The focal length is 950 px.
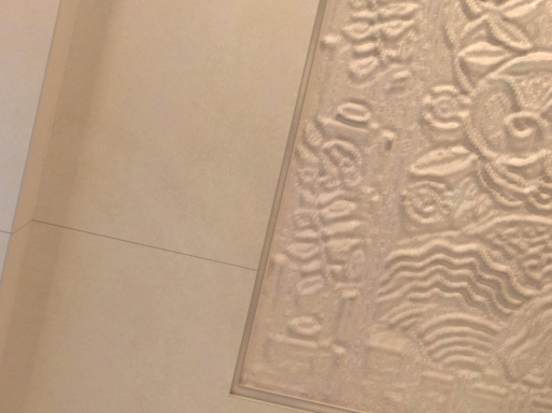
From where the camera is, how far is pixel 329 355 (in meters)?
1.82

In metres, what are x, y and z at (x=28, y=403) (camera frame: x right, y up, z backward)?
(-0.46, -0.36, -1.79)

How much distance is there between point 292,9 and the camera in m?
1.70

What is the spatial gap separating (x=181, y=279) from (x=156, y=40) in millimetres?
439

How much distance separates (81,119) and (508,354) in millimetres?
906

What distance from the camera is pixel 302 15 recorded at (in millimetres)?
1706

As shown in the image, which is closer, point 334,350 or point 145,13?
point 145,13

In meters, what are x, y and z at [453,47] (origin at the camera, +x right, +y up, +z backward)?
(0.33, 0.29, -1.75)

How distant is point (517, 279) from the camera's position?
5.97ft

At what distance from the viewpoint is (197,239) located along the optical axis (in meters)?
1.76

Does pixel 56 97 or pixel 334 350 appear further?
pixel 334 350

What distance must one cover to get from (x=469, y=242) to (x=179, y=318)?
0.56 meters

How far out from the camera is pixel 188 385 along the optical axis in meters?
1.79

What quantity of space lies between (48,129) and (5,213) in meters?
0.19

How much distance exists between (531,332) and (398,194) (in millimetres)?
362

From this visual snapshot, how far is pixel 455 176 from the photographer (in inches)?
70.2

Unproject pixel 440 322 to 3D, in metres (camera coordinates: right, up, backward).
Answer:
(0.31, -0.21, -1.82)

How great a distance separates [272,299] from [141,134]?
39 cm

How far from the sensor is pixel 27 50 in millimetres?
1550

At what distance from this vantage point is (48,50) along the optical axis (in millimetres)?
1550
